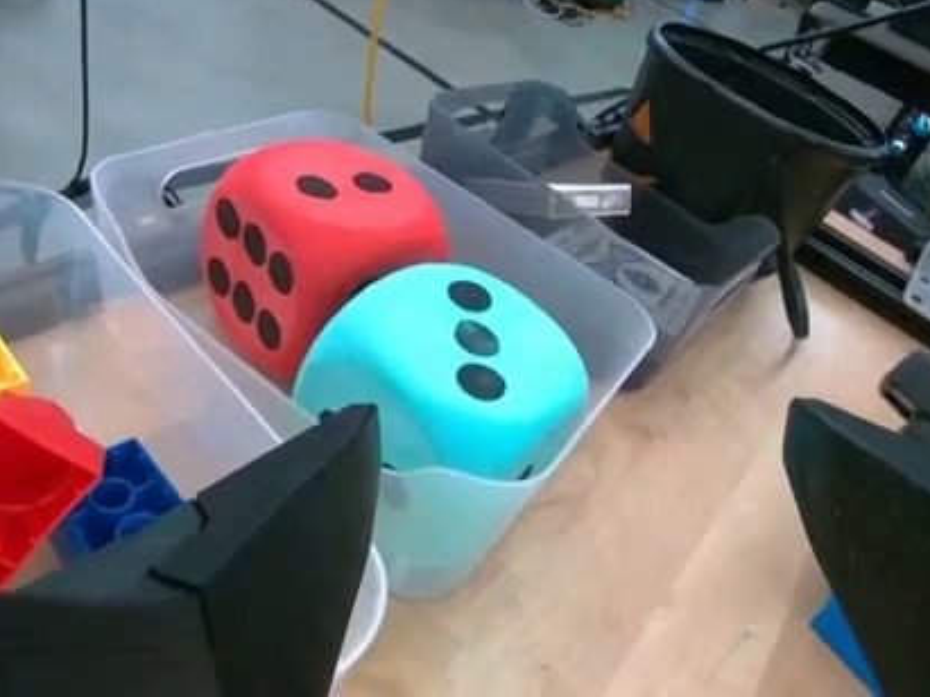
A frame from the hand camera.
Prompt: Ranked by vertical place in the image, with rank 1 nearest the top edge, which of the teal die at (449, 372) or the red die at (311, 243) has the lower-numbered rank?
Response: the red die

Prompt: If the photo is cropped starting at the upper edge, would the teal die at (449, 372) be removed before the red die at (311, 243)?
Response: no

